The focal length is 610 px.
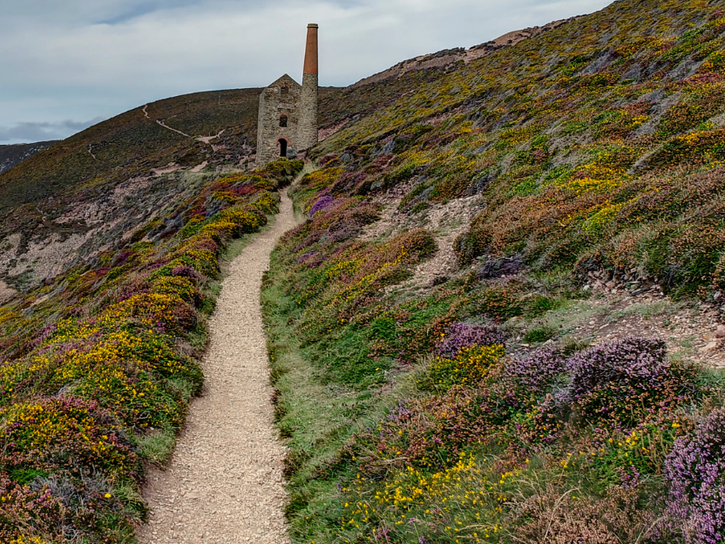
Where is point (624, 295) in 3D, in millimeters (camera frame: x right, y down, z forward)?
(4564, 381, 11979)

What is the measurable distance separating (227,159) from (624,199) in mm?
56671

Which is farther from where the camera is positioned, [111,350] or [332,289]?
[332,289]

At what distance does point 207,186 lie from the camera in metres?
50.0

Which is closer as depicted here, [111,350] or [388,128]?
[111,350]

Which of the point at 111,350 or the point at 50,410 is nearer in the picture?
the point at 50,410

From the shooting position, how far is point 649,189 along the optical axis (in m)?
15.1

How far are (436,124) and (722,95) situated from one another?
2103 centimetres

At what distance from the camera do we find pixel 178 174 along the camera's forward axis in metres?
63.2

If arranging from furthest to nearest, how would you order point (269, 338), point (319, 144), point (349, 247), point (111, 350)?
1. point (319, 144)
2. point (349, 247)
3. point (269, 338)
4. point (111, 350)

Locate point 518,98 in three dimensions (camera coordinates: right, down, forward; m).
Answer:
(9.08, -10.62, 38.34)

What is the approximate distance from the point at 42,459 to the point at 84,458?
2.40 ft

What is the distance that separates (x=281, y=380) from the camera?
1518cm

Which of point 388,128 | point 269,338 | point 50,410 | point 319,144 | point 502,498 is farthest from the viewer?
point 319,144

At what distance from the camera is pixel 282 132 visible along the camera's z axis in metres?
56.4

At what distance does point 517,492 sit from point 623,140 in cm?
1757

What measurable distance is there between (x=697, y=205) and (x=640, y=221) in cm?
103

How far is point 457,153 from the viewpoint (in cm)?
3035

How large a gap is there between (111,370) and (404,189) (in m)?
19.6

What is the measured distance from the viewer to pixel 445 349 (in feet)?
40.7

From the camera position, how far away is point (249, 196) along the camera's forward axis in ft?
131

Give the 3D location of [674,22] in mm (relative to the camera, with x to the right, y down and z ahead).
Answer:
(19704, -16341, 42611)

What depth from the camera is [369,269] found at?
1956 cm
